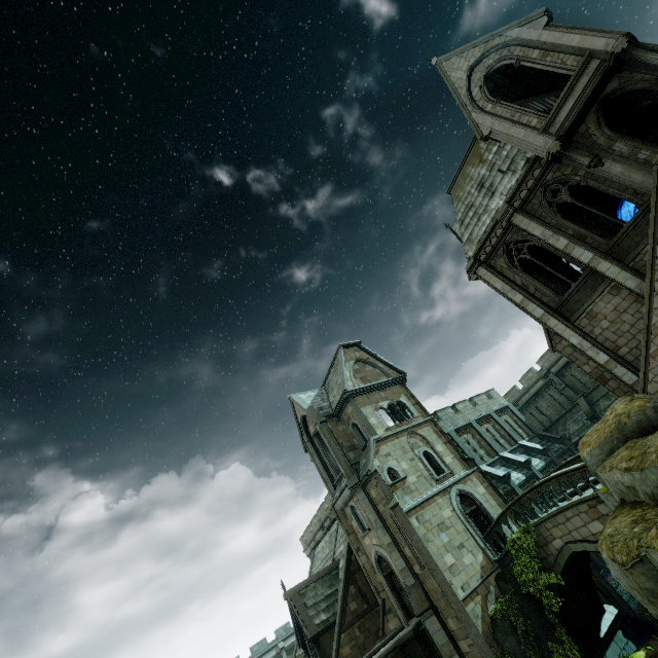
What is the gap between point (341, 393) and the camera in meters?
24.8

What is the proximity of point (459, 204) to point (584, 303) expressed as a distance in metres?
10.5

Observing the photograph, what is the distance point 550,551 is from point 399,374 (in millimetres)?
14893

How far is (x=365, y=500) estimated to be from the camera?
842 inches

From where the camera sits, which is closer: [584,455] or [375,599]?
[584,455]

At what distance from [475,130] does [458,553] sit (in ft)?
77.1

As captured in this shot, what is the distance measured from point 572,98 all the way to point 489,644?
25340 millimetres

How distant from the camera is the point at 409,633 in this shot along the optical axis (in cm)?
1641

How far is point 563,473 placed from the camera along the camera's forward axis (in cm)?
1514

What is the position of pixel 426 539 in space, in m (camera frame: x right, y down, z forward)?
(5.41, 11.70, 18.31)

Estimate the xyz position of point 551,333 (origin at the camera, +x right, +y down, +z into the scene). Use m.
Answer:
(11.72, 0.24, 17.33)

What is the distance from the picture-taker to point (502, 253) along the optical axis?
1917cm

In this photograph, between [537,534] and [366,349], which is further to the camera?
[366,349]

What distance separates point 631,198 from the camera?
47.0ft

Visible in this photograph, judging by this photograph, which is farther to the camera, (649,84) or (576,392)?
(576,392)

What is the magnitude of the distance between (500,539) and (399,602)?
724 centimetres

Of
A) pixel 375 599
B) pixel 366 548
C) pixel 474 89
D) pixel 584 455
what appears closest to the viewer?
pixel 584 455

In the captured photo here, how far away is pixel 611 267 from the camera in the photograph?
14.7 m

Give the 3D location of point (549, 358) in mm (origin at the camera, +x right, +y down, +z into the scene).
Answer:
(23126, 3073, 34500)

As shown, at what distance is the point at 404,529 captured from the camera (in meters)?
18.5

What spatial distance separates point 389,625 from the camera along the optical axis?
66.0 feet

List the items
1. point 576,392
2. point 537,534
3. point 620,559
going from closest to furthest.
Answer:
1. point 620,559
2. point 537,534
3. point 576,392

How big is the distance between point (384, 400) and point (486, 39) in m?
22.8
